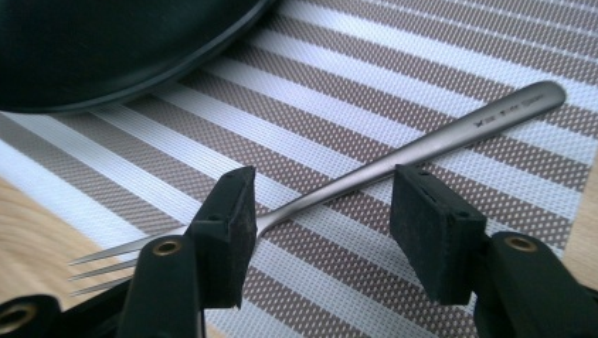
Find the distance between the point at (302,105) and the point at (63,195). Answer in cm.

around 11.9 cm

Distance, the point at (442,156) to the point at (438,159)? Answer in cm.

around 0.2 cm

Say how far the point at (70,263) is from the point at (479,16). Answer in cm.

around 21.1 cm

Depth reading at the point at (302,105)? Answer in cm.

around 13.8 cm

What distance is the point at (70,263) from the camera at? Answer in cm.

around 13.1 cm

